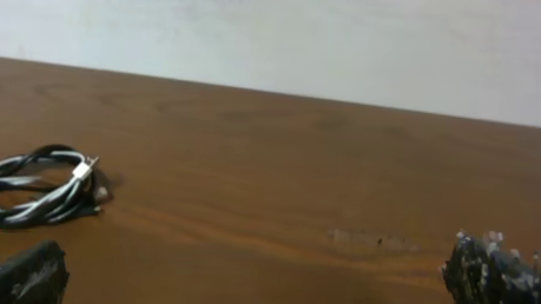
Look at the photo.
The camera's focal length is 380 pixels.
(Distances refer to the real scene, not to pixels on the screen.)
[INFO] range the spot at 481,198 to the spot at 331,100: 27 cm.
[INFO] the spot at 153,184 depth: 40 cm.
[INFO] the spot at 407,169 depth estimate: 46 cm.
